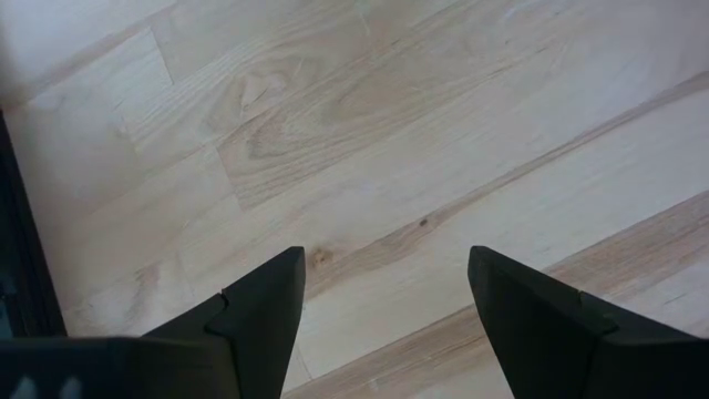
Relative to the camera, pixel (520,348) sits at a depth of 8.0 cm.
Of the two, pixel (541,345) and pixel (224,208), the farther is pixel (224,208).
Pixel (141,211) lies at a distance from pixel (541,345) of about 21.9 cm.
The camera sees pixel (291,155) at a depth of 19.8 cm.
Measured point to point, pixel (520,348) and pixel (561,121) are 13.5 cm apart.
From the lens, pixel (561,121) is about 17.4 cm away.
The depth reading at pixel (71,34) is 23.9 cm.
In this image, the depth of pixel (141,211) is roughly 21.3 cm.
